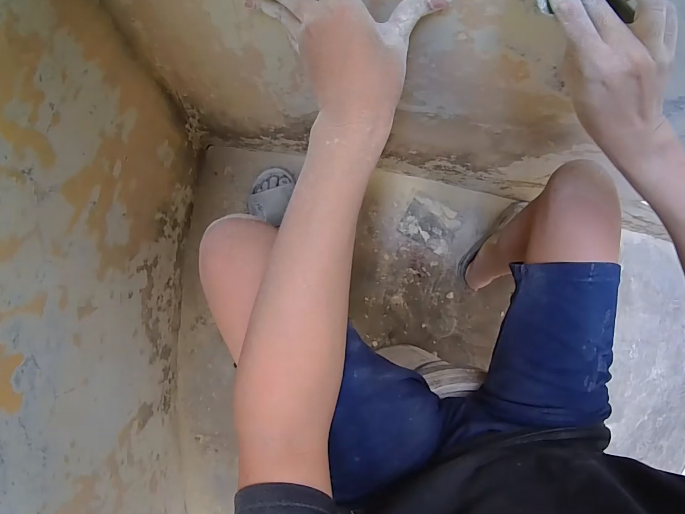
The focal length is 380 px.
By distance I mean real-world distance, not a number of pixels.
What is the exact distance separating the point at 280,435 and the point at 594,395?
36.4 cm

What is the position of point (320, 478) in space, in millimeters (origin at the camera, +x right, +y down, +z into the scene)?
(-25, 177, 269)

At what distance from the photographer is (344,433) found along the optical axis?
0.338 m

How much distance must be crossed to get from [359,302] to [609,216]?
1.946 ft

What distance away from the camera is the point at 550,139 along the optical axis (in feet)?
1.586

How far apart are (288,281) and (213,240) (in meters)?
0.106

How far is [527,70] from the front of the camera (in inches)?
12.66

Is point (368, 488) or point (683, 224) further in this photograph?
point (368, 488)

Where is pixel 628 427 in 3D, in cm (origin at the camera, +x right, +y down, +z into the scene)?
(99.6, 64.5, 98.3)

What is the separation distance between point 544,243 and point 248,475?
0.405 meters

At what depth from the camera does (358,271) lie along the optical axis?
0.875m

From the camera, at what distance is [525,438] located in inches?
14.06

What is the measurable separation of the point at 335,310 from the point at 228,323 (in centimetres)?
10.5

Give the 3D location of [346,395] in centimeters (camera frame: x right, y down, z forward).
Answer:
(0.1, 12.9, 34.2)

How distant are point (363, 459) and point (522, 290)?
0.948ft

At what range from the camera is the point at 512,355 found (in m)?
0.435

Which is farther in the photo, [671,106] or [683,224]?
[671,106]

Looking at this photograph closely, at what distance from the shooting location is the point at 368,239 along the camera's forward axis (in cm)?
87.5

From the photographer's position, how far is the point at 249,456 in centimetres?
25.7

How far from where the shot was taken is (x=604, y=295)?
1.199 feet
